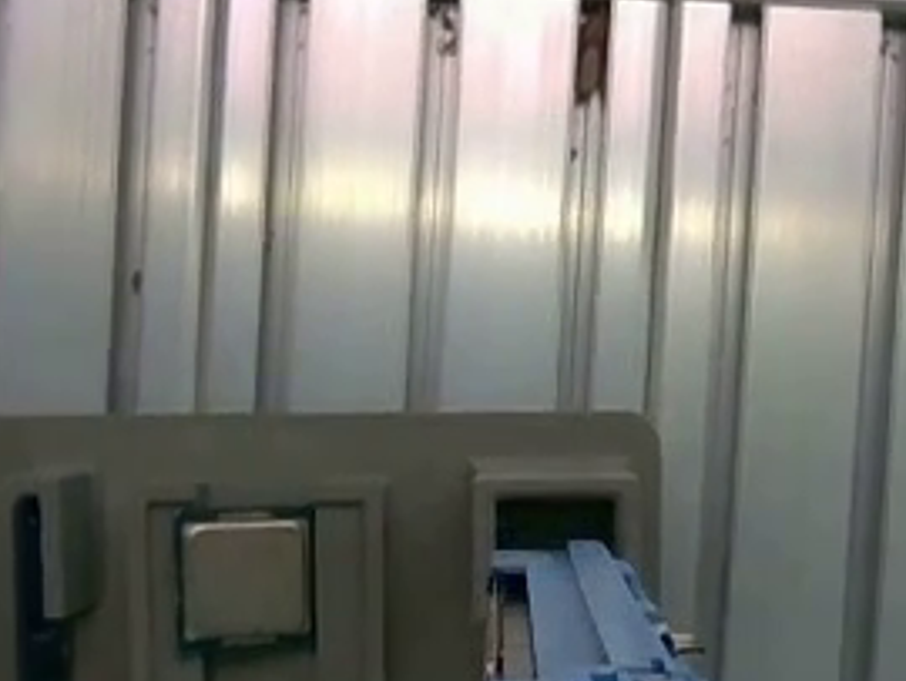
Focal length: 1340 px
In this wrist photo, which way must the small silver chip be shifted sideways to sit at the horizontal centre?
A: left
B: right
B
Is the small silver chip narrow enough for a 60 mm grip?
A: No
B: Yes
B
